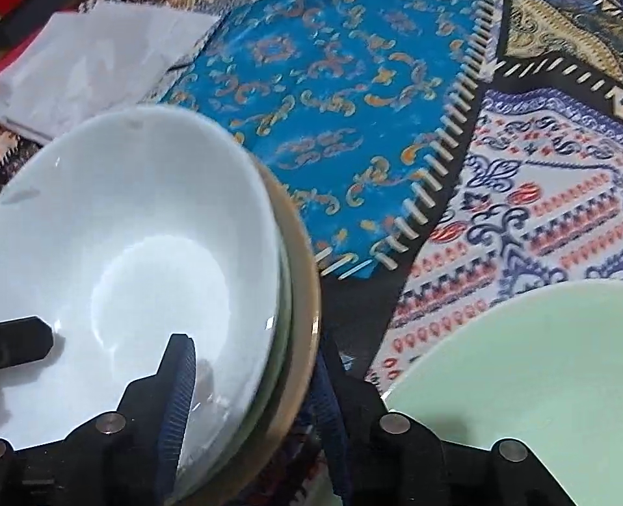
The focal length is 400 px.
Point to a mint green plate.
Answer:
(584,437)

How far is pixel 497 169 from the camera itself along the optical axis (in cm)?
17.4

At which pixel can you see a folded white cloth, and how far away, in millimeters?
[90, 60], 512 millimeters

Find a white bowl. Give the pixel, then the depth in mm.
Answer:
(123,263), 154 mm

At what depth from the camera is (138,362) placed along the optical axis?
0.136 metres

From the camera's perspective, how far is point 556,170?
0.526 ft

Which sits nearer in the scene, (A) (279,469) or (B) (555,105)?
(A) (279,469)

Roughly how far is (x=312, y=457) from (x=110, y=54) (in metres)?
0.615

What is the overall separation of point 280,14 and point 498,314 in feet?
0.791

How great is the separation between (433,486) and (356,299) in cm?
10.0

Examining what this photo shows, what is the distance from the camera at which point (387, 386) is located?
0.459 ft

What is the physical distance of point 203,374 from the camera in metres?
0.125

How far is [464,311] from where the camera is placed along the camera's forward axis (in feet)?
0.474

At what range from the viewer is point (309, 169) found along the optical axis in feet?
0.633

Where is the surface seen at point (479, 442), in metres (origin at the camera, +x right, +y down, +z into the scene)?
(0.055, 0.058, 0.109)

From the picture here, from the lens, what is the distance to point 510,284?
0.143 meters

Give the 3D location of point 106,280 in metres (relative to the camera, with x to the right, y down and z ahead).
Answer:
(-0.086, 0.012, 0.154)

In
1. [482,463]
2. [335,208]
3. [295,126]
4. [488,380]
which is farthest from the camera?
[295,126]

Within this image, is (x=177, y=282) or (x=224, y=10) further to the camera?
(x=224, y=10)

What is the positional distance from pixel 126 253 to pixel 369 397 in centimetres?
11.7
